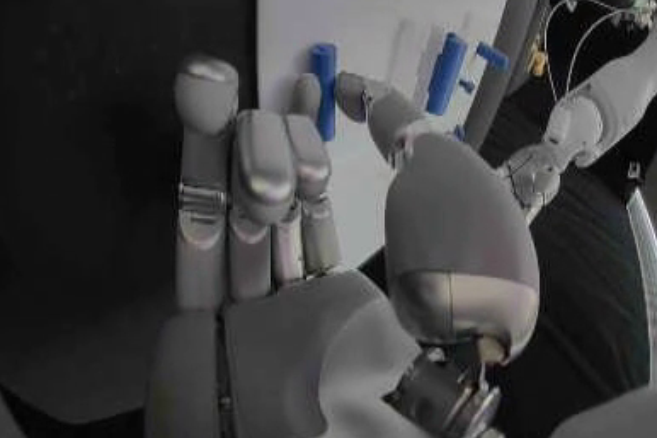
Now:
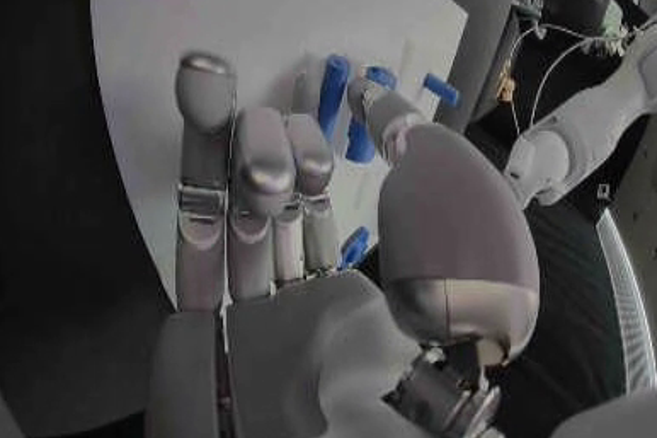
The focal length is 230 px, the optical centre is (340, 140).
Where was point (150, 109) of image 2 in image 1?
[286, 53]
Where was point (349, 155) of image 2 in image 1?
[427, 106]
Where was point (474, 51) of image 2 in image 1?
[513, 22]
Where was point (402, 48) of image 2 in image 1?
[462, 16]
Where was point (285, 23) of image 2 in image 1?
out of view
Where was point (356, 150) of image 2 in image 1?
[433, 101]
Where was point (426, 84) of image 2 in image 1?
[478, 51]
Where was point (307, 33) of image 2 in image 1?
out of view
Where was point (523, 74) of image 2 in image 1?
[555, 47]
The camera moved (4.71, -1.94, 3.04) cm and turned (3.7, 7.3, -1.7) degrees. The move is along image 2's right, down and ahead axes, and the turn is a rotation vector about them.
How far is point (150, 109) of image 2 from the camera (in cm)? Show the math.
Same point in image 1: (286, 53)
Lens distortion: too large to triangulate
Depth by eye ≈ 8.8 cm
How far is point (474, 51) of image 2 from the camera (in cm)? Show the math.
Same point in image 1: (513, 22)
Lens distortion: too large to triangulate
Depth by eye ≈ 39.4 cm
